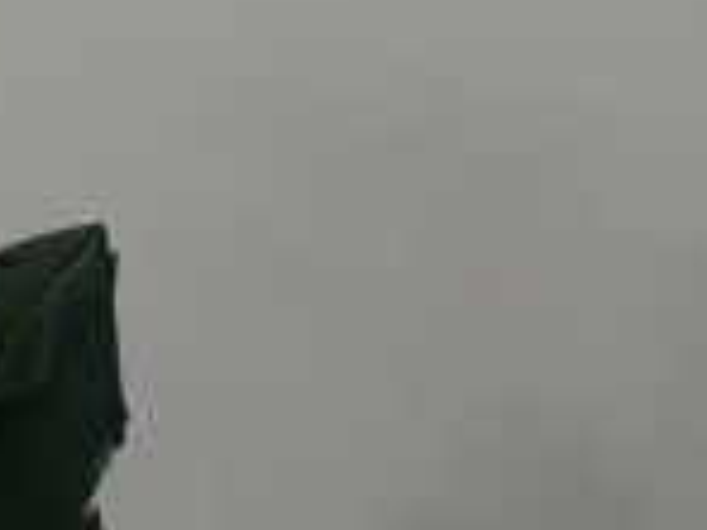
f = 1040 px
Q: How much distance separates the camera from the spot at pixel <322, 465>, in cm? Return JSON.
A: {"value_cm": 16.2}
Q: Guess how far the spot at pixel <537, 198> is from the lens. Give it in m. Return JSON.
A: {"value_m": 0.190}
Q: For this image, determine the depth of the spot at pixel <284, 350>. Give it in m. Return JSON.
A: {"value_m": 0.174}
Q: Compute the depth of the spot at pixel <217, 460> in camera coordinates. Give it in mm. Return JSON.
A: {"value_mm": 163}
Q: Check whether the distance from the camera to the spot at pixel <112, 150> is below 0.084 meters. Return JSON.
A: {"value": false}
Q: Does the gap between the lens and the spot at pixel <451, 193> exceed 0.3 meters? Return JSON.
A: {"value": false}
